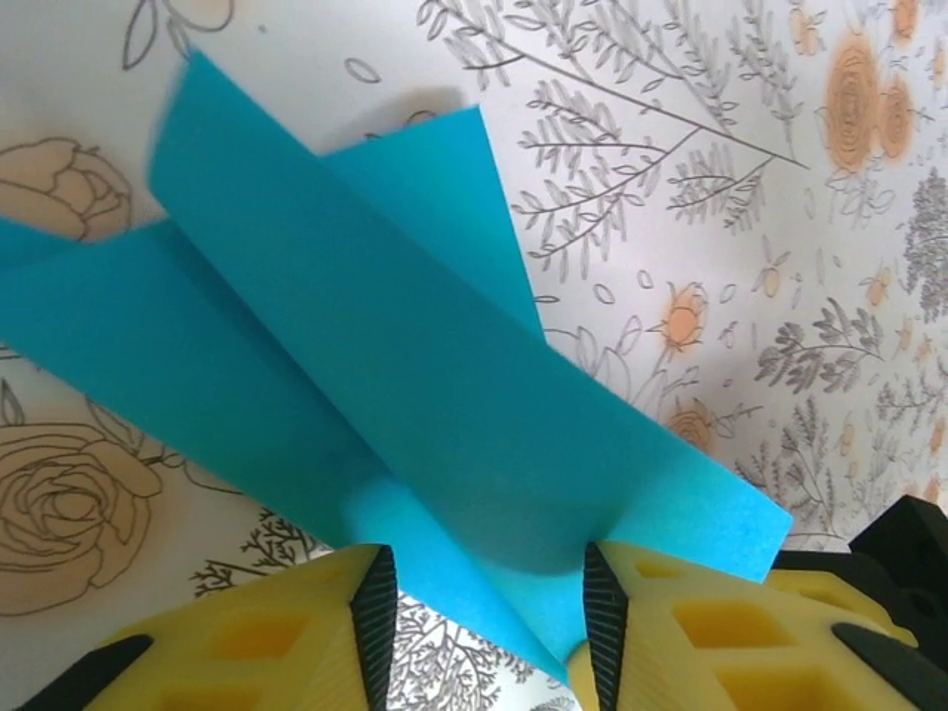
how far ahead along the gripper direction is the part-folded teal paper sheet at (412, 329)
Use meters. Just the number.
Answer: 0.013
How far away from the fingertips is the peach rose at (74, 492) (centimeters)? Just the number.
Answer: 6.1
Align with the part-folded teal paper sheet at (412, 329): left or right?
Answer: left
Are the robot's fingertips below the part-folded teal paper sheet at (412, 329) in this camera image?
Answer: yes
